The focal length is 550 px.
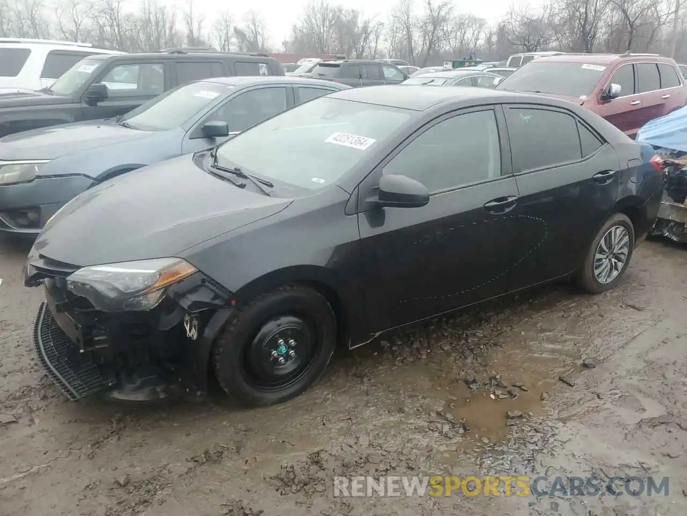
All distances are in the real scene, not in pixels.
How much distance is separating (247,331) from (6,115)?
5558 mm

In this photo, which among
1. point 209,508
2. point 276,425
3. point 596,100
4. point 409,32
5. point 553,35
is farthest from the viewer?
point 409,32

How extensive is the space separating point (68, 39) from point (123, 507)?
58.0 meters

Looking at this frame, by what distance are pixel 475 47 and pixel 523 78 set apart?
195 feet

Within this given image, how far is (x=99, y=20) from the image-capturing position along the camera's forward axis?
162 feet

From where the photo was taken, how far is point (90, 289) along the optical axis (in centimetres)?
249

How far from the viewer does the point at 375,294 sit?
3.10 m

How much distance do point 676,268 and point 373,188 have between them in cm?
369

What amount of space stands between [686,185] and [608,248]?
1838 millimetres

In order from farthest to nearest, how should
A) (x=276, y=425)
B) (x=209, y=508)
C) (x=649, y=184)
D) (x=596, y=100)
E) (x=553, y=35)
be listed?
1. (x=553, y=35)
2. (x=596, y=100)
3. (x=649, y=184)
4. (x=276, y=425)
5. (x=209, y=508)

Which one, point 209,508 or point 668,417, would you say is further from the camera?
point 668,417

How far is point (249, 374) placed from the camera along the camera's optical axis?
112 inches

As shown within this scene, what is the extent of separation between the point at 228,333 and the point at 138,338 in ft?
1.33

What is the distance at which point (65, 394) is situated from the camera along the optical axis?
101 inches

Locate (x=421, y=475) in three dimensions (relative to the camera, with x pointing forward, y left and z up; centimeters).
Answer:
(258, -36, -102)

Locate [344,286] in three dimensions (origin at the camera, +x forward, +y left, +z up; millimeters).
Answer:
(2953, -7, -153)

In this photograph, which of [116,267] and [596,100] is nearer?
[116,267]

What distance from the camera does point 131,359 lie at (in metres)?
2.61

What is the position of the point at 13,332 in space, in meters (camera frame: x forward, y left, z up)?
(3.67, 2.19, -0.50)

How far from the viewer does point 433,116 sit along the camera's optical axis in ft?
10.8

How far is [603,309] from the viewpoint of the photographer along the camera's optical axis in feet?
14.1

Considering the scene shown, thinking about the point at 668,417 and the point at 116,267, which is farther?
the point at 668,417

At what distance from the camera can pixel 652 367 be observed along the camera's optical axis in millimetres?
3510
